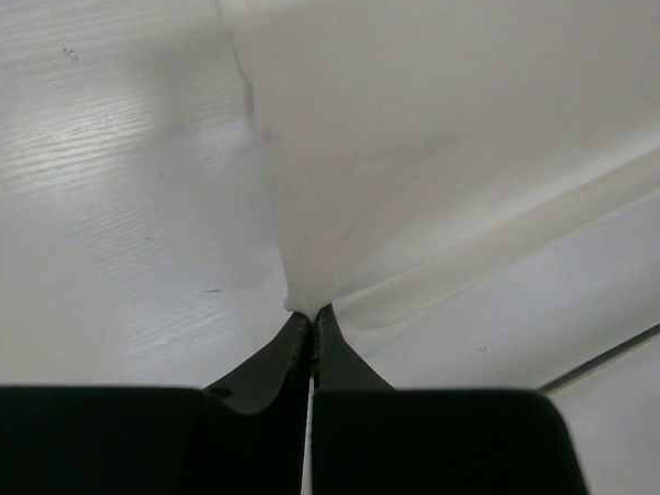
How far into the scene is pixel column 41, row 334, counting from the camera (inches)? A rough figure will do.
The distance from the camera to pixel column 41, row 334 is 11 inches.
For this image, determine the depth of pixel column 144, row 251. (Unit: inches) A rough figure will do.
In this image, the depth of pixel column 144, row 251 is roughly 12 inches.
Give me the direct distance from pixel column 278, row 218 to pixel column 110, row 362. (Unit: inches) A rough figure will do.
Measured in 3D, the distance from pixel column 278, row 218 to pixel column 110, row 362 is 6 inches.
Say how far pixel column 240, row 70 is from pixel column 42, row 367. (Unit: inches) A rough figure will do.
The actual distance between pixel column 240, row 70 and pixel column 42, row 367 is close to 10 inches.
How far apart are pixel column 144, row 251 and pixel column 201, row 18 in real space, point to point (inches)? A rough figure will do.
Going straight from pixel column 144, row 251 to pixel column 201, row 18 covers 6 inches.
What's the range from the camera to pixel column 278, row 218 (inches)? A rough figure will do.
The distance from the camera to pixel column 278, row 218 is 12 inches.
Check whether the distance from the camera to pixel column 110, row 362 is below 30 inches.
Yes
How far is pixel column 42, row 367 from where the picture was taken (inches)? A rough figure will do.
In camera coordinates, pixel column 42, row 367 has a depth of 12 inches.
